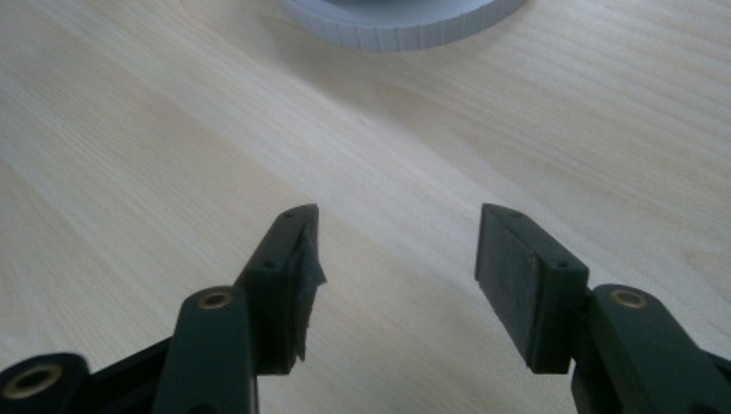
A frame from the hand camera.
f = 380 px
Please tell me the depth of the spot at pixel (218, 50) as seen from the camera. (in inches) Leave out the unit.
8.1
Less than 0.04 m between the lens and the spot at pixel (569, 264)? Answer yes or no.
no
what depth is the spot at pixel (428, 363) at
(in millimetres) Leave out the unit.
141
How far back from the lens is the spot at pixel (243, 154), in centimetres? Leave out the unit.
18.3
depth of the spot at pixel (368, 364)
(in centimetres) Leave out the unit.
14.4
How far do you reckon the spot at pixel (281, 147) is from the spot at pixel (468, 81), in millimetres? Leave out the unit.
93
